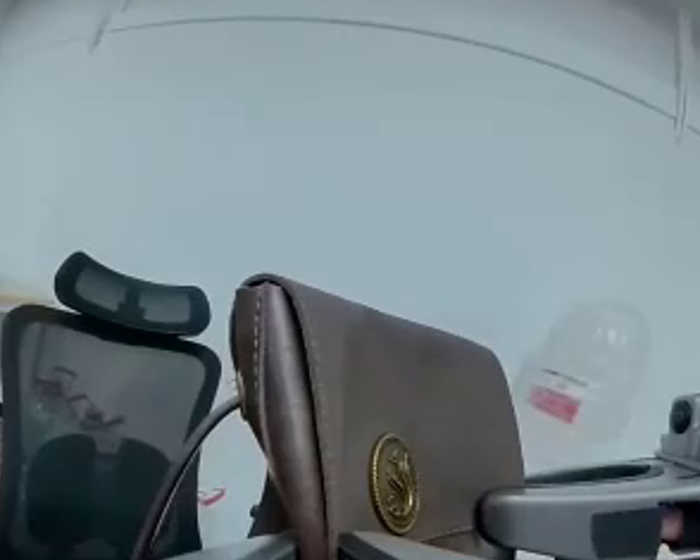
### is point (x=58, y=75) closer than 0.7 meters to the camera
no

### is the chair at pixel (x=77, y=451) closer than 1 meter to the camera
yes

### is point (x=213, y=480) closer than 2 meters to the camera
yes

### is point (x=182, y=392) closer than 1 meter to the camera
yes

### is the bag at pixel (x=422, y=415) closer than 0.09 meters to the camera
no

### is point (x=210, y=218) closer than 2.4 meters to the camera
yes

